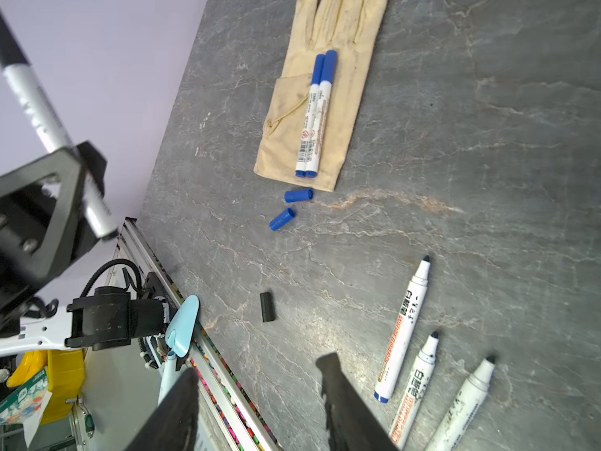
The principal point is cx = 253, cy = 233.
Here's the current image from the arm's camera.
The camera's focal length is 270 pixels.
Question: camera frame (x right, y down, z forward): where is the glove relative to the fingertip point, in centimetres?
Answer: (3.6, -18.2, 26.1)

